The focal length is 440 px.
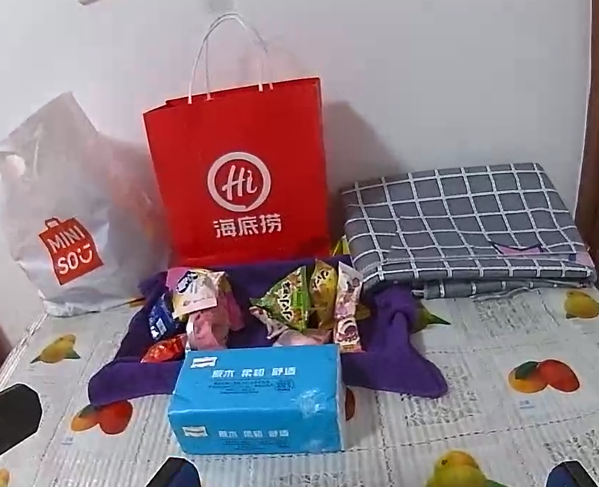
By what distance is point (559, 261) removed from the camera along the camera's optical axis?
1.738 feet

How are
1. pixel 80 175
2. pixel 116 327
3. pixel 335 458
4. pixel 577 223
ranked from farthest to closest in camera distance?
pixel 577 223, pixel 116 327, pixel 80 175, pixel 335 458

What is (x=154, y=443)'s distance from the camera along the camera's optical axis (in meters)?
0.394

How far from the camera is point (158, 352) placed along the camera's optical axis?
469 millimetres

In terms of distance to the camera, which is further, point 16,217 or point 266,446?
point 16,217

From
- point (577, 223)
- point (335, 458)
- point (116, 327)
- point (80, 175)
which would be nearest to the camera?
point (335, 458)

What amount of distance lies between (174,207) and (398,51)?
0.397 meters

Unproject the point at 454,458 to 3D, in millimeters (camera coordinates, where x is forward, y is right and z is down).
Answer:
(329, 131, 182)

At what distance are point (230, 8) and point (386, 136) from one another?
12.69 inches

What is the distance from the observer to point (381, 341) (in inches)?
18.62

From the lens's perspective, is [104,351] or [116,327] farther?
[116,327]

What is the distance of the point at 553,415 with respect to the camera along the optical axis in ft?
1.149

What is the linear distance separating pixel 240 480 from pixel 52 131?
0.474 meters

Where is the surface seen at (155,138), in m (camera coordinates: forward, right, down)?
(0.555, -0.191, -0.144)

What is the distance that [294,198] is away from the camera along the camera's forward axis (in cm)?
59.1

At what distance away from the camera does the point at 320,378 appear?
366mm

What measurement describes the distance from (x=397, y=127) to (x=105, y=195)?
1.452 ft

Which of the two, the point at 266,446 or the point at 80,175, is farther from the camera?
the point at 80,175

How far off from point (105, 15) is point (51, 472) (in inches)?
25.29

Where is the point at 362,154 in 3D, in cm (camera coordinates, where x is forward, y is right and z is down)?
(69.6, 9.6, -14.4)

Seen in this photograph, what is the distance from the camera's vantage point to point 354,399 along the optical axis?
16.31 inches

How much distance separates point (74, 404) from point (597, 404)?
1.923ft

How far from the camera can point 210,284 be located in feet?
1.688
